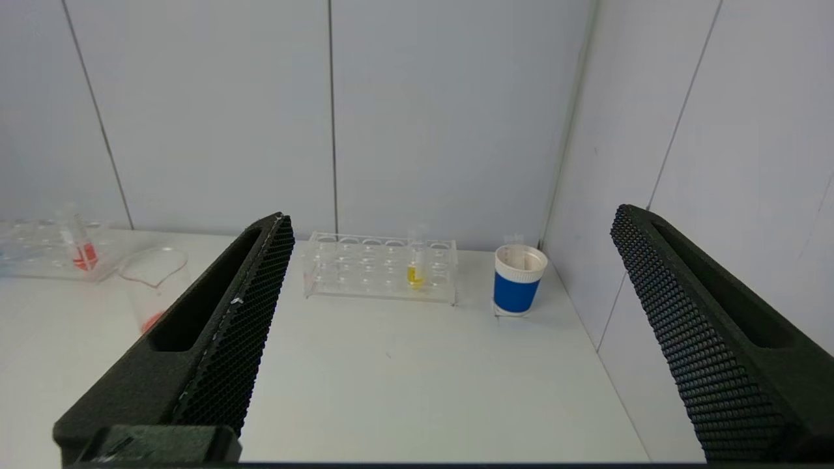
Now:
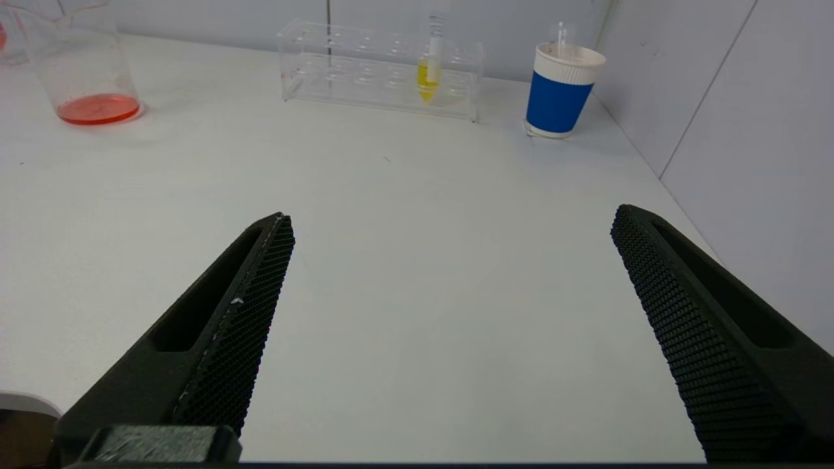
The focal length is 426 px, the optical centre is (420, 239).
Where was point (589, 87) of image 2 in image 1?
[537, 282]
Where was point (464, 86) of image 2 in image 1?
[445, 268]
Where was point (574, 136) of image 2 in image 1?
[531, 312]
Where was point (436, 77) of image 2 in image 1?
[421, 276]
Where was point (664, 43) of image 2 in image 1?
[589, 245]
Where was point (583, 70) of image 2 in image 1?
[531, 274]
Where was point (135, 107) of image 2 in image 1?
hidden
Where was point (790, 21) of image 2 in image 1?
hidden
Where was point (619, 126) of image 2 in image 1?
[568, 294]
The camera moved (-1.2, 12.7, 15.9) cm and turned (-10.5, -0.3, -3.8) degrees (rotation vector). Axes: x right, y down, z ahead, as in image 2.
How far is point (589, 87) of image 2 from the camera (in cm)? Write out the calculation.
In image 1: (537, 282)
Lens distortion: small
Corrected for the turn = (537, 282) rotated by (10.5, 0.3, 3.8) degrees = (539, 212)
Parallax in y = 212 - 87 = 125 px
Pixels from centre = 212 - 239 = -27 px
Depth = (focal length · move down - pixels from centre · move ahead) / parallax = (426 · 12.7 - (-27) · 15.9) / 125 = (5410.2 - (-429.3)) / 125 = 5839.5 / 125 = 46.7 cm
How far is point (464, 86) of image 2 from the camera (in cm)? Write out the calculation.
In image 1: (445, 268)
Lens distortion: small
Corrected for the turn = (445, 268) rotated by (10.5, 0.3, 3.8) degrees = (448, 191)
Parallax in y = 191 - 86 = 105 px
Pixels from centre = 191 - 239 = -48 px
Depth = (focal length · move down - pixels from centre · move ahead) / parallax = (426 · 12.7 - (-48) · 15.9) / 105 = (5410.2 - (-763.2)) / 105 = 6173.4 / 105 = 58.8 cm
